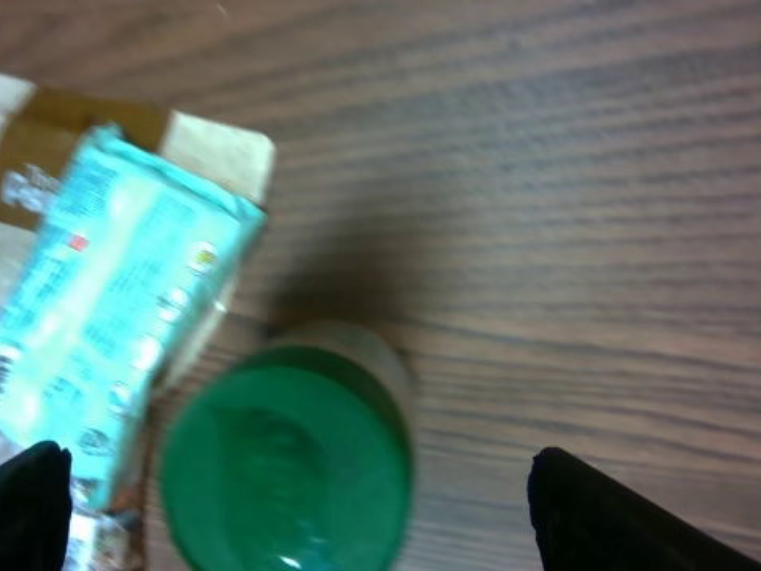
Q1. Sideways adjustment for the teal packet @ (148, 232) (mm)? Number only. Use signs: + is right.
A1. -60

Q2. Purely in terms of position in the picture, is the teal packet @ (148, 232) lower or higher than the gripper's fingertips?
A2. higher

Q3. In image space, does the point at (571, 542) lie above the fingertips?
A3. no

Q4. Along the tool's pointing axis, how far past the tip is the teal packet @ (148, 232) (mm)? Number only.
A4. 102

